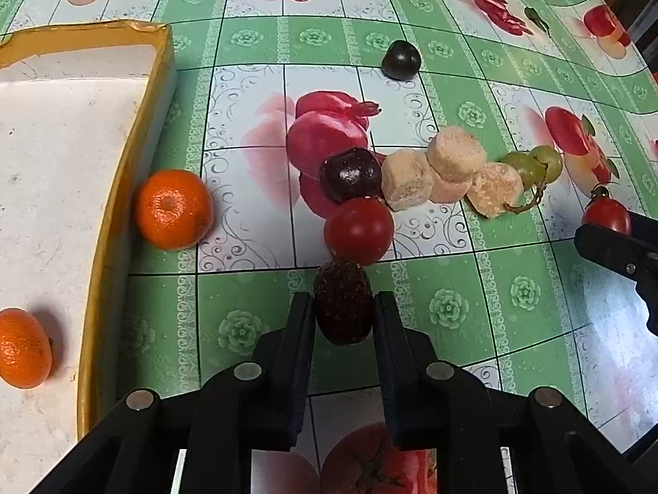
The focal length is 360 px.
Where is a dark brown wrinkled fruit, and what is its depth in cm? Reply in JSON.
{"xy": [342, 284], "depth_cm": 11.4}
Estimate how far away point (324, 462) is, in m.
0.126
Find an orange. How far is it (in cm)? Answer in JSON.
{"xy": [173, 213], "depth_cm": 13.6}
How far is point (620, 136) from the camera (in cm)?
27.4
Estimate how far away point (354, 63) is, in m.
0.232
